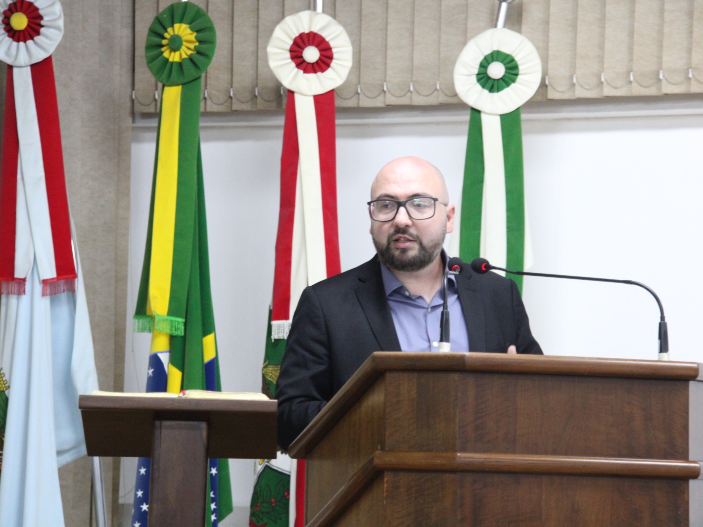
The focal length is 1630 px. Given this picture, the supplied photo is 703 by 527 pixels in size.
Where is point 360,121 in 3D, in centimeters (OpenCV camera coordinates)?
(4, -62, 712)

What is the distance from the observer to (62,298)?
19.8 feet

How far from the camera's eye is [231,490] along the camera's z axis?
6678 mm

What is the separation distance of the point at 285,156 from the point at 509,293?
169 cm

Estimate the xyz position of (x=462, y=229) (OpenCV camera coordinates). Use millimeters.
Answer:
(425, -131, 6244)

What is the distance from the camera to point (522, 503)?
2.52 m

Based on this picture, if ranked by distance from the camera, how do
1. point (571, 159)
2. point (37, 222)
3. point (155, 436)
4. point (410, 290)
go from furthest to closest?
point (571, 159)
point (37, 222)
point (410, 290)
point (155, 436)

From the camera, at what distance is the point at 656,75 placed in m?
6.65

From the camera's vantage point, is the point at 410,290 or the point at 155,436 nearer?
the point at 155,436

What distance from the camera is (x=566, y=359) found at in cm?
258

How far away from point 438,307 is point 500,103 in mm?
1807

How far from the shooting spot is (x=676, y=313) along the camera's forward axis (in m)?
6.60

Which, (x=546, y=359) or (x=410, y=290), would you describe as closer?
(x=546, y=359)

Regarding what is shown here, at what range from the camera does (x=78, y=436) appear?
5.99 m

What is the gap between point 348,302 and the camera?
4572 millimetres

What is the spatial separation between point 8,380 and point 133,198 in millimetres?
1825

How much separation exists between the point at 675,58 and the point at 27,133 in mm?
2602

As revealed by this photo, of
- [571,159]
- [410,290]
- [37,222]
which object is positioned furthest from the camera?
[571,159]

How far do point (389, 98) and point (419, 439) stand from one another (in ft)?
15.0

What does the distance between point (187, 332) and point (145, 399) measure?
338cm

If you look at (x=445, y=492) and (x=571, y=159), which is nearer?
(x=445, y=492)

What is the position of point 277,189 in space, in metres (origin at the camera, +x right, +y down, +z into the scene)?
(-0.33, -0.33, 7.20)

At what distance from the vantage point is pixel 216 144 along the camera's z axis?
733 cm
